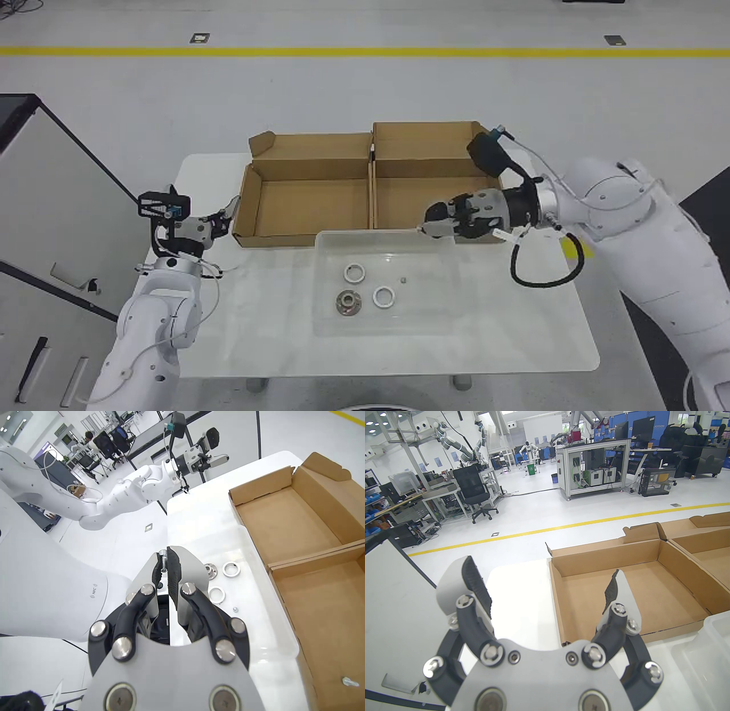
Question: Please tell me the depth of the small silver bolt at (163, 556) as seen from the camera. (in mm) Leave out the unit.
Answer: 126

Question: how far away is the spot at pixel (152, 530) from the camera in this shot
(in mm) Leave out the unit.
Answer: 1732

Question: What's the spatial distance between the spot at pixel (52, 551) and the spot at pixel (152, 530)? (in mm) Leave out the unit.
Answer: 1444

